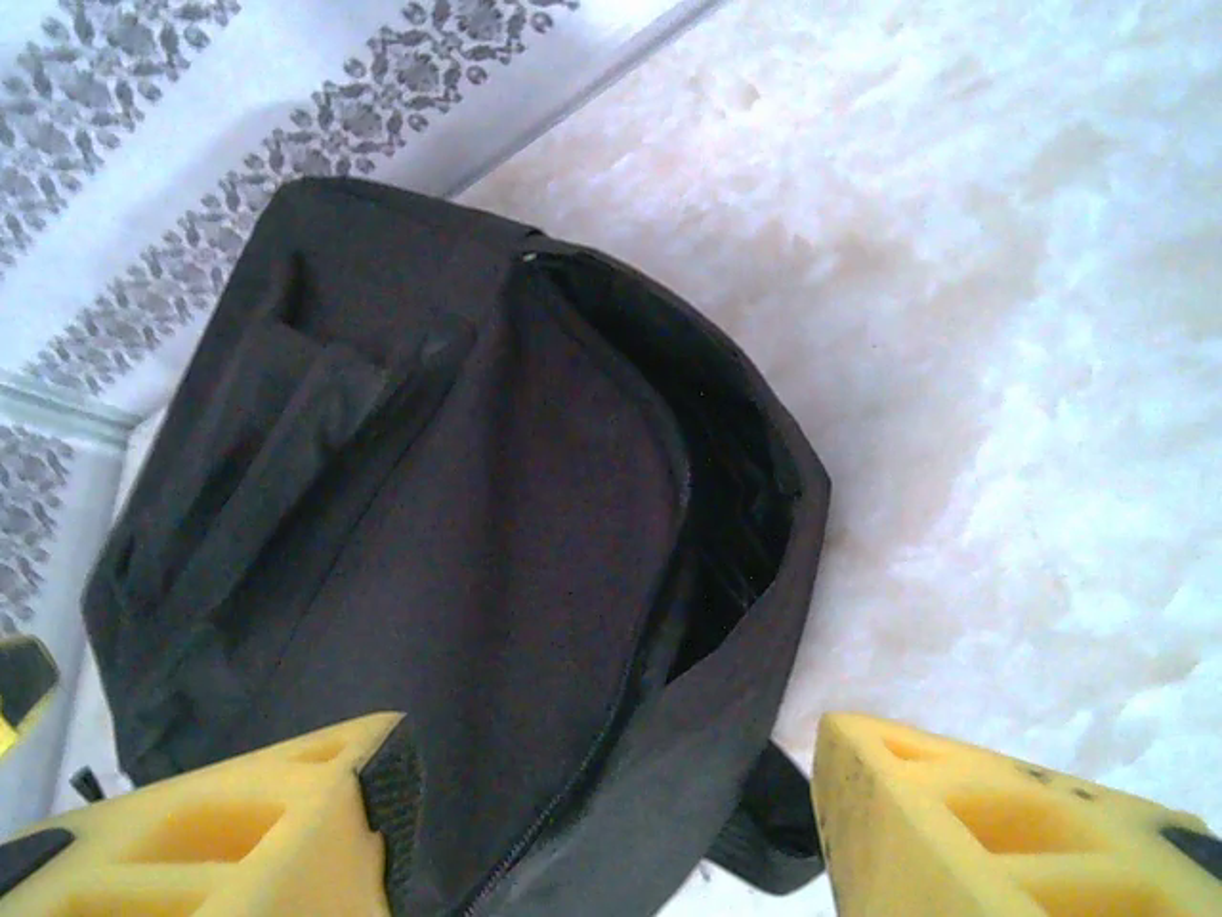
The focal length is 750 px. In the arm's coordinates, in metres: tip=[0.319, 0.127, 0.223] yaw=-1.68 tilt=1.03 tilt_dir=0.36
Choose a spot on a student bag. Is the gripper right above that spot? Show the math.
Student bag: pixel (440, 516)
Spot straight below the gripper: (997, 777)
Gap right in the image ≈ -0.166 m
Gap up in the image ≈ 0.100 m
Image right, in the arm's axes = (cos(yaw), sin(yaw)) = (cos(-1.68), sin(-1.68)) = (-0.109, -0.994)
Image up, in the arm's axes = (-sin(yaw), cos(yaw)) = (0.994, -0.109)
Move = gap right × image right + gap up × image up = -0.166 × (-0.109, -0.994) + 0.100 × (0.994, -0.109) = (0.117, 0.154) m
New position = tip + move = (0.319, 0.127) + (0.117, 0.154) = (0.436, 0.281) m
Distance to move = √(0.117² + 0.154²) = 0.193 m
Lined up (within 0.02 m)? 0.193 ≥ 0.02, so no
